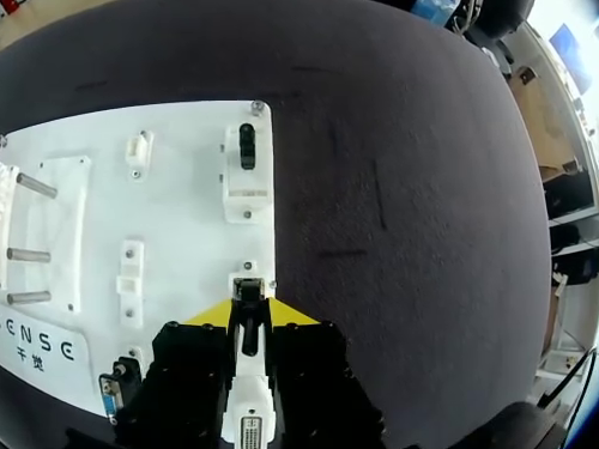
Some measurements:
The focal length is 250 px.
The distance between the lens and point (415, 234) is nineteen centimetres.
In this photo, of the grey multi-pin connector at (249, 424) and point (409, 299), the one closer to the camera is the grey multi-pin connector at (249, 424).
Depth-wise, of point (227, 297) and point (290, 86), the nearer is point (227, 297).
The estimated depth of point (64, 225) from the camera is twelve centimetres.
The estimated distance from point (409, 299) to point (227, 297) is fourteen centimetres.
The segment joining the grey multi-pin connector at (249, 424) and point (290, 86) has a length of twenty-three centimetres.
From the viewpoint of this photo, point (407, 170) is twenty centimetres away.
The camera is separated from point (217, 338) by nine centimetres.
